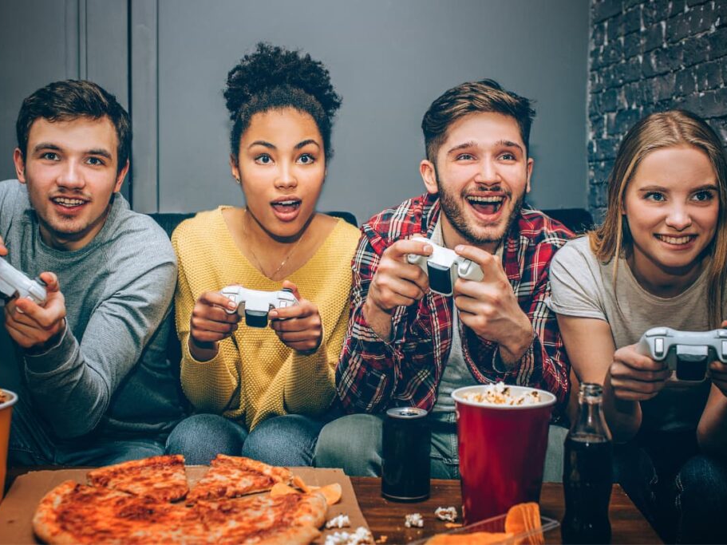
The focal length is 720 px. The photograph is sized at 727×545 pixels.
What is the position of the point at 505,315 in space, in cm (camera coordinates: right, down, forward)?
(35, 11, 179)

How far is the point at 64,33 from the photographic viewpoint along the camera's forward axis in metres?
1.93

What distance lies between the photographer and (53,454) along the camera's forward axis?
1.86m

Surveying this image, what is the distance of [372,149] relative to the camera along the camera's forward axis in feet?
6.46

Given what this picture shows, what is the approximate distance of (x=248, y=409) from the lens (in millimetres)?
1916

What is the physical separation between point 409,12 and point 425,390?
1019 mm

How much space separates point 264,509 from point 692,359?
1022mm

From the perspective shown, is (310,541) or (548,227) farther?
(548,227)

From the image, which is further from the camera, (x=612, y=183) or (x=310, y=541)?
(x=612, y=183)

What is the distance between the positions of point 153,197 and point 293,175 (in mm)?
390

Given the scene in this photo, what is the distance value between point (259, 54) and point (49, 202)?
0.67 m

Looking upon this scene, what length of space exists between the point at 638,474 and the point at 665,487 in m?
0.06

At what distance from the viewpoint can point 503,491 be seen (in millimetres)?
1198

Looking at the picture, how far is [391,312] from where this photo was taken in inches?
73.2

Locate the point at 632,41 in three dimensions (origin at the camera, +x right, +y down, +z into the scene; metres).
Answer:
(0.74, -0.63, 1.98)

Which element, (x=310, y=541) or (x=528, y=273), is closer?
(x=310, y=541)

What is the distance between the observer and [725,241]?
1.77 meters

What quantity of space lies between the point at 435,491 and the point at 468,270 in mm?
561

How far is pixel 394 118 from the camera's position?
6.44 ft

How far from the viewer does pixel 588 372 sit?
1805 mm

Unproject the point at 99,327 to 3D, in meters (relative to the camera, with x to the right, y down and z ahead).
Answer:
(-0.66, 0.14, 1.83)
